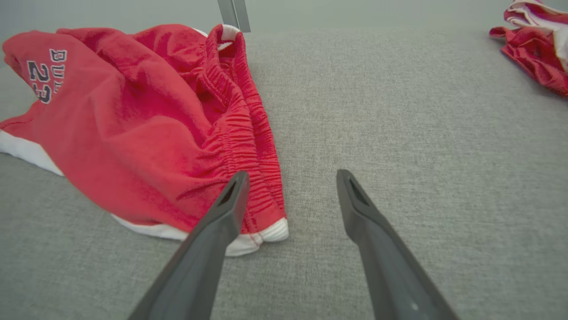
Would you say the spot at <247, 82> or the spot at <126, 109> is farther from the camera?
the spot at <247, 82>
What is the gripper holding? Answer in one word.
Nothing
Which one is farther, camera-wise: the spot at <298, 249> or the spot at <305, 126>?
the spot at <305, 126>
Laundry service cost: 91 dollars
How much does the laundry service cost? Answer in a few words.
91 dollars
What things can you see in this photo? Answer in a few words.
Red and white garments, grey surface, gripper fingers
what depth is the point at <146, 133> at
118 mm
Ranking the spot at <210, 253> and the spot at <57, 187> by distance from the camera, which comes out farther?
the spot at <57, 187>
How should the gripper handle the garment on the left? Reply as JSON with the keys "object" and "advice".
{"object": "red garment with white trim", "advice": "Pinch a fold of the fabric firmly, then lift slowly so it doesn't slip or snag."}
